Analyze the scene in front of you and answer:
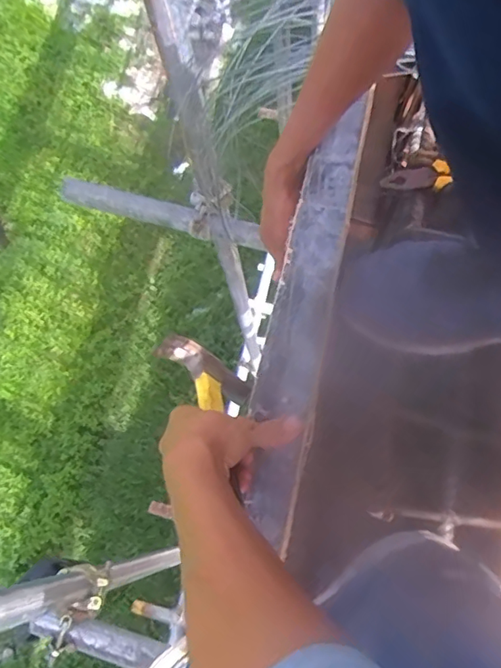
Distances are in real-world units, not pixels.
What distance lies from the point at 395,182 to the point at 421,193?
0.033 metres

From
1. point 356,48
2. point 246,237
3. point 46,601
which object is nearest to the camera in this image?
point 356,48

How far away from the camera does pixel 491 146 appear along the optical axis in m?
0.318

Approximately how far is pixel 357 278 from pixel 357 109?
173 mm

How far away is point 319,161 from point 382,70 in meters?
0.100

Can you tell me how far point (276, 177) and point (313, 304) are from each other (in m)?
0.167

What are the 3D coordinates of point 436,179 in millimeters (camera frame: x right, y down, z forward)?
(212, -176, 596)

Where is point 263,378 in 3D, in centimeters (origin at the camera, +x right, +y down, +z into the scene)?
(1.1, 3.9, 46.5)

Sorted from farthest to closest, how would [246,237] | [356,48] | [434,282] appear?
[246,237] > [434,282] > [356,48]

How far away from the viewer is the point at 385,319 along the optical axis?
0.549 meters

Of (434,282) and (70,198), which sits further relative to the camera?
(70,198)

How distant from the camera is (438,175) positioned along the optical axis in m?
0.594

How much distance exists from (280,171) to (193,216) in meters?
0.522

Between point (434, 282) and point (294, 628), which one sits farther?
point (434, 282)

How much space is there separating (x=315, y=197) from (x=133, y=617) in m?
2.048

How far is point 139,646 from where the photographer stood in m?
0.823

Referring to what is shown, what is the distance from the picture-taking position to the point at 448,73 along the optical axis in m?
0.284

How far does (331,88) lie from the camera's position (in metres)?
0.478

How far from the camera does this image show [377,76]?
494 millimetres

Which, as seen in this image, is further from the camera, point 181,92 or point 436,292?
point 181,92

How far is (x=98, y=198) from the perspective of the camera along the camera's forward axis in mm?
1049

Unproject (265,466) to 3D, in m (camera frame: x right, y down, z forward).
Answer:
(0.013, 0.112, 0.443)

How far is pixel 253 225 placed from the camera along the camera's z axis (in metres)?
1.032
